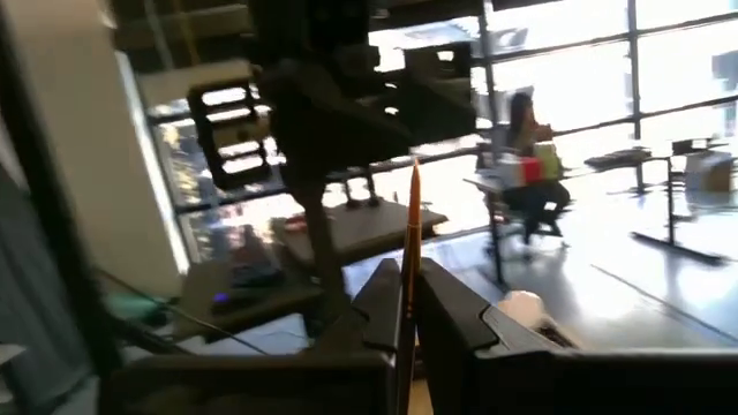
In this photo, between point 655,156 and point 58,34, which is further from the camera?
point 58,34

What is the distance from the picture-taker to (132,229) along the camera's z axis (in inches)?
125.50

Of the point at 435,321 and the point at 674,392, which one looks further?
the point at 435,321

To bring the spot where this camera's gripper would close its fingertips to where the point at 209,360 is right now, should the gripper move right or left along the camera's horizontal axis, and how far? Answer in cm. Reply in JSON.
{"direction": "left", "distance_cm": 2.6}

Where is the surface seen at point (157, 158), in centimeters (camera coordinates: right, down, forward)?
(-191.8, -42.3, 324.8)

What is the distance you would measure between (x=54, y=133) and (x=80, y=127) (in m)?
0.18

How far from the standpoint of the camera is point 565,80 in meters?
3.77

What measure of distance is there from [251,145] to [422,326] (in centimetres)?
14.9

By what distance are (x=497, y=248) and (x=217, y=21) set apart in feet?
9.33

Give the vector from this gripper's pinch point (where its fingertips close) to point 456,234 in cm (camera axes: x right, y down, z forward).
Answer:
(80.9, 26.7, 373.6)

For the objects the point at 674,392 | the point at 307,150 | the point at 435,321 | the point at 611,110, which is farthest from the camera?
the point at 611,110

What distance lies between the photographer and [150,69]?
308.6 cm

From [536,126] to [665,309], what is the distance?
4.345 feet

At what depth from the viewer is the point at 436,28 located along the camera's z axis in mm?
3474

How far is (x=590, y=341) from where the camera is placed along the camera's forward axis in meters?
1.95

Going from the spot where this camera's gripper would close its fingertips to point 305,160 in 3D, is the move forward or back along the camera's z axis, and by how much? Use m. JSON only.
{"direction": "forward", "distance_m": 0.088}

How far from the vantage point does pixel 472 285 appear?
9.133 feet

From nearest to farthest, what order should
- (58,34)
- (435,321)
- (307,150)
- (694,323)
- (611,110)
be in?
(435,321) → (307,150) → (694,323) → (58,34) → (611,110)

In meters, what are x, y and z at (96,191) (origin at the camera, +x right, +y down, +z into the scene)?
(-2.322, -0.123, 3.064)

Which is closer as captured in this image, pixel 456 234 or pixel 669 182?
pixel 669 182

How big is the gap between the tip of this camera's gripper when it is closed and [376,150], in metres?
0.08

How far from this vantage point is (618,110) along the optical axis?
12.842 ft

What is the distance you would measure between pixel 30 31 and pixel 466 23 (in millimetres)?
3545

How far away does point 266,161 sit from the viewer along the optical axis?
0.690ft

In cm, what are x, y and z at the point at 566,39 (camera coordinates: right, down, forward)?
(189.7, -166.6, 369.3)

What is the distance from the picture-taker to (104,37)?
292.6 cm

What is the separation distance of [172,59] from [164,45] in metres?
0.12
